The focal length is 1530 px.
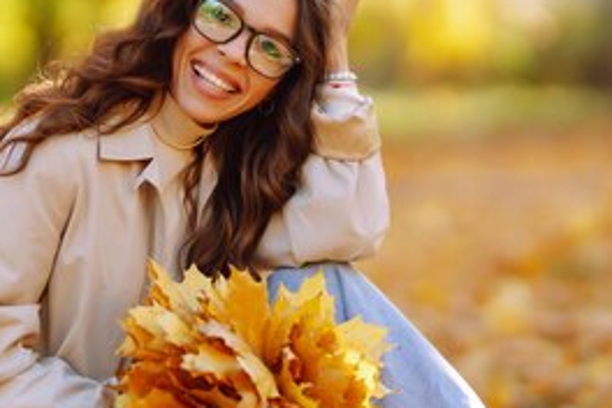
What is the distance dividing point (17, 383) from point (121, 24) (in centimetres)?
96

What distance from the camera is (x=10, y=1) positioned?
33856 mm

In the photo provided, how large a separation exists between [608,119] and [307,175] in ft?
59.1

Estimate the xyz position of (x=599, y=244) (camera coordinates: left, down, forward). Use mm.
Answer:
(-1589, 220, 8359)

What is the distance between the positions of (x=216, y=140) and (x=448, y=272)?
5.25 metres

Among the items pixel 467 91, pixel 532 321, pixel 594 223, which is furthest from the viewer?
pixel 467 91

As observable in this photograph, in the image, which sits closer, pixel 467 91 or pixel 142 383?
pixel 142 383

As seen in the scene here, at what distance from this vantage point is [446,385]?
10.3 ft

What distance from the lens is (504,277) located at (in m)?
8.31

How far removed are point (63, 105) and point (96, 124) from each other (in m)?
0.09

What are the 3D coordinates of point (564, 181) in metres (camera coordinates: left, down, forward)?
(-2.00, -0.17, 11.91)

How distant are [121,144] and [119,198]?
0.38 ft

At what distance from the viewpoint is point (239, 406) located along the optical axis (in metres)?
2.88

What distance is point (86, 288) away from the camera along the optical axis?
322 centimetres

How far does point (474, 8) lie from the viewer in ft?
75.0

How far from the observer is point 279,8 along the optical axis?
11.0 ft

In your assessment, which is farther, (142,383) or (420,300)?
(420,300)

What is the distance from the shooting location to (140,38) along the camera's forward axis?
341 cm

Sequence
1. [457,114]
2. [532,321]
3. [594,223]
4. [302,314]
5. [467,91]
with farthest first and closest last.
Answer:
1. [467,91]
2. [457,114]
3. [594,223]
4. [532,321]
5. [302,314]

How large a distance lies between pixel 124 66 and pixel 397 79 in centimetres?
3320

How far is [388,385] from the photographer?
3106 mm

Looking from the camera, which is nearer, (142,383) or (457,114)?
(142,383)

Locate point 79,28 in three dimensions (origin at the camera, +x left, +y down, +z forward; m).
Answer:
(3.93, -3.04, 26.37)
